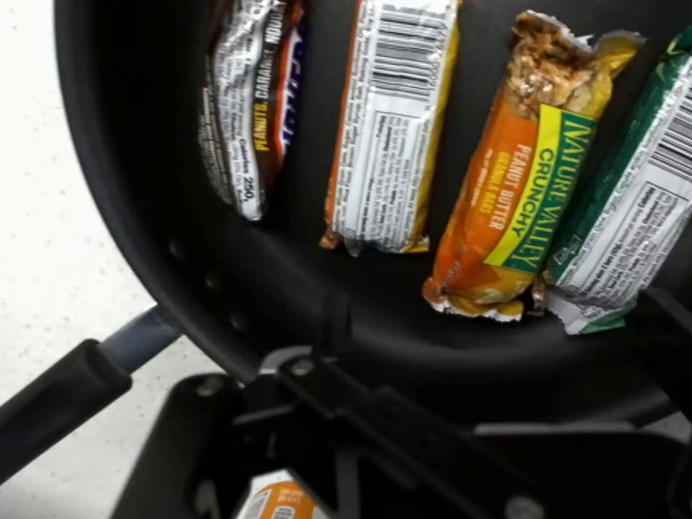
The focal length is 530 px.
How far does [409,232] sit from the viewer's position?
0.723 feet

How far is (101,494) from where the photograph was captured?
1.089 feet

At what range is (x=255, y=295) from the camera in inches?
9.59

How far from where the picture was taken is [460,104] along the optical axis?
0.220m

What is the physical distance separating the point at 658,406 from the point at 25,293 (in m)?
0.307

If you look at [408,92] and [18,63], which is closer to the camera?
[408,92]

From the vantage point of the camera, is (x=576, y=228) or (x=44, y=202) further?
(x=44, y=202)

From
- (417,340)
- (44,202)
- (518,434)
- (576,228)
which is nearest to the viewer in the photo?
(518,434)

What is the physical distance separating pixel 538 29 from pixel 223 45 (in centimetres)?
11.9

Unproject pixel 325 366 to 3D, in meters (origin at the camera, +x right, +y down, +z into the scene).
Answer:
(-0.004, 0.023, 0.113)

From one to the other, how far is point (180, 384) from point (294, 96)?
0.490 ft

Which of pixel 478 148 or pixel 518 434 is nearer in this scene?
pixel 518 434

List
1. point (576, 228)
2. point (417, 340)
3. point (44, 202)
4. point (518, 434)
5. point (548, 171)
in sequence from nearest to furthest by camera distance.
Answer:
point (518, 434), point (548, 171), point (576, 228), point (417, 340), point (44, 202)

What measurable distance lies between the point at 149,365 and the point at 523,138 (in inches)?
8.87

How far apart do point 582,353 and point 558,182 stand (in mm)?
82

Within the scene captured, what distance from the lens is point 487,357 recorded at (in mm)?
245

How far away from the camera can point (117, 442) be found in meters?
0.317

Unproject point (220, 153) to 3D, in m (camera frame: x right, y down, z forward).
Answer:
(-0.049, -0.042, 0.214)

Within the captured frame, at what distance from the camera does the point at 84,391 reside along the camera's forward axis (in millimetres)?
213

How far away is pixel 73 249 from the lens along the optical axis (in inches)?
11.05

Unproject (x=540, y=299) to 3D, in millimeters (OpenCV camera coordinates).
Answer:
(86, 18, 226)

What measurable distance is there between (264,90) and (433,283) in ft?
0.353

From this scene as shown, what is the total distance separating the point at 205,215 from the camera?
9.42 inches
